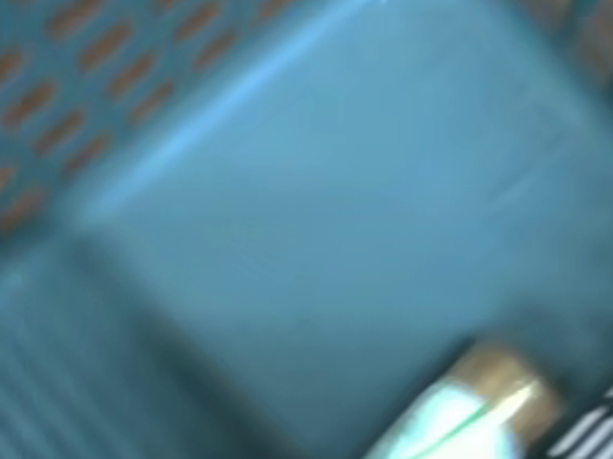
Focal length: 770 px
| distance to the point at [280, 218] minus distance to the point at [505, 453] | 8 centimetres |
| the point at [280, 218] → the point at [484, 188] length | 10 centimetres |
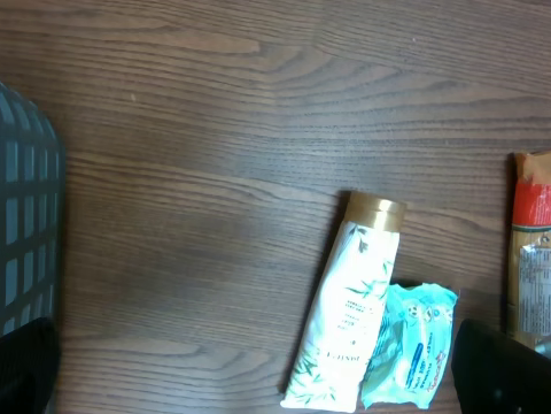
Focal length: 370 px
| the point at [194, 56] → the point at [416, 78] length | 20 centimetres |
